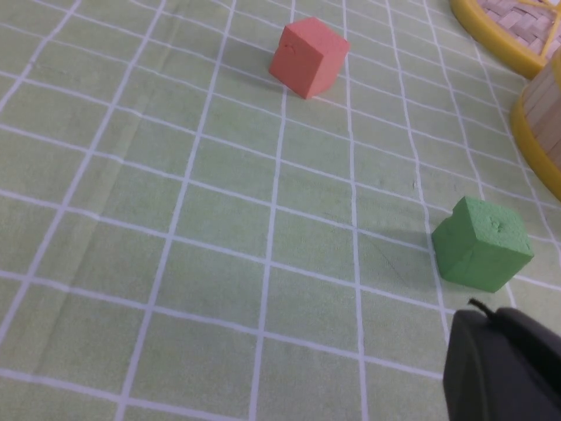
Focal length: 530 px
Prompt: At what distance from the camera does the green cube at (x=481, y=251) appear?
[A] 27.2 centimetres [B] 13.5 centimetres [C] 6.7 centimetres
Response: A

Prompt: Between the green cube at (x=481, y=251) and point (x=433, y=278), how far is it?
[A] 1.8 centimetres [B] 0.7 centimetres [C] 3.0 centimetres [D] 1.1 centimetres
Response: C

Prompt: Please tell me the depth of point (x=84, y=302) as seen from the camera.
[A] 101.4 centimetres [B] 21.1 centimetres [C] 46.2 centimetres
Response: B

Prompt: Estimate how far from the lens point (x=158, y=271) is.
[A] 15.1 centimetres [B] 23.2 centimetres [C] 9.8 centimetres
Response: B

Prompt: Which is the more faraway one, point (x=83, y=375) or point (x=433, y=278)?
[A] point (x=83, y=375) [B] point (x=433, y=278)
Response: B

